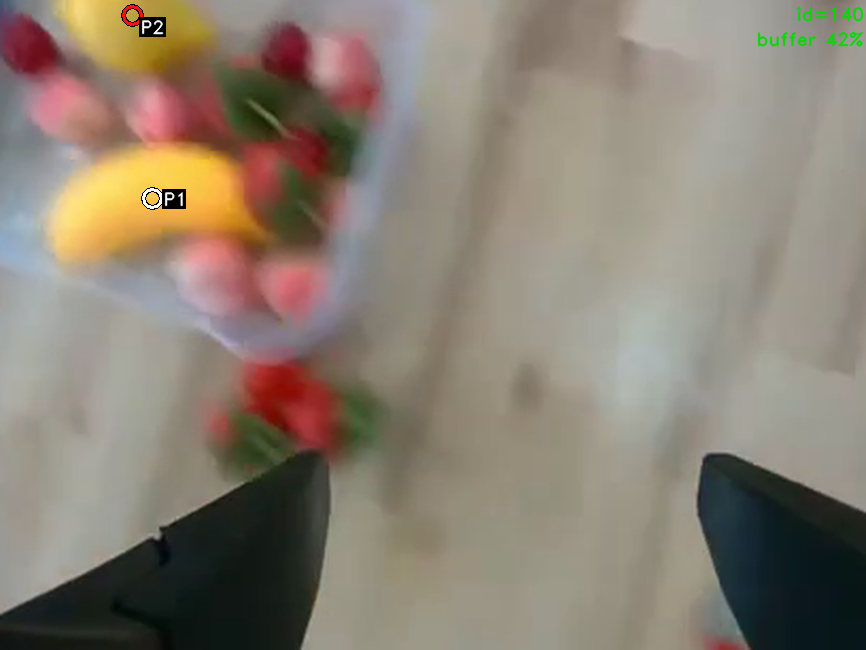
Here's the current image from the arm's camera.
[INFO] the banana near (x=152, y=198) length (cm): 7.9
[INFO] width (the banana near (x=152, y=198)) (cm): 4.1
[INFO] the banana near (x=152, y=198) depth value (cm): 26.8
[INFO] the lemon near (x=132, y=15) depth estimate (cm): 26.4
